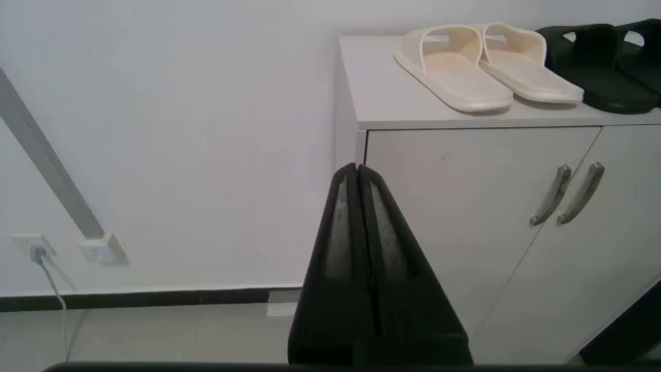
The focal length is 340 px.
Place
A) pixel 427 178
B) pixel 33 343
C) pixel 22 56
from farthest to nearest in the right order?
pixel 33 343 → pixel 22 56 → pixel 427 178

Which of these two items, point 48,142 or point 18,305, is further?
point 18,305

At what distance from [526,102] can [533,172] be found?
88 mm

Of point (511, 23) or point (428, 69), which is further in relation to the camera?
point (511, 23)

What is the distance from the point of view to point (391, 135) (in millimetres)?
366

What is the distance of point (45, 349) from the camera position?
37.93 inches

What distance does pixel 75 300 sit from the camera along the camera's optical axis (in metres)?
1.018

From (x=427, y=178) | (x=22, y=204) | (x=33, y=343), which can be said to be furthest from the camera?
(x=33, y=343)

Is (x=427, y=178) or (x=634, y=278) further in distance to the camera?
(x=634, y=278)

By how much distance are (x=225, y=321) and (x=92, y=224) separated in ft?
1.531

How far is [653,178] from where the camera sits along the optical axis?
0.447 m

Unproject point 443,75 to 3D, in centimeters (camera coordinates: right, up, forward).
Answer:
(14.3, 14.1, 41.2)

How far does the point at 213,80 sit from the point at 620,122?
2.046ft

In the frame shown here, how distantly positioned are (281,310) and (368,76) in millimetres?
843

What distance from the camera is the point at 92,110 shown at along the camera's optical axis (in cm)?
65.4

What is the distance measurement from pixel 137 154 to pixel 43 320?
0.722 m

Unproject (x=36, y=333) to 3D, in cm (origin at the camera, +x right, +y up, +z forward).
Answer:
(-86.5, -42.7, 99.3)

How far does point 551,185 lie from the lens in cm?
43.6

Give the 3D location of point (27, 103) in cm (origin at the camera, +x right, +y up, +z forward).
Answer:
(-57.5, 16.5, 63.9)

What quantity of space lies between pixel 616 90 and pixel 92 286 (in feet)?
4.171

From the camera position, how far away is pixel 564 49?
457mm

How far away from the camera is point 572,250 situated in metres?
0.530

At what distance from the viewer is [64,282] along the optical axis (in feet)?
3.193
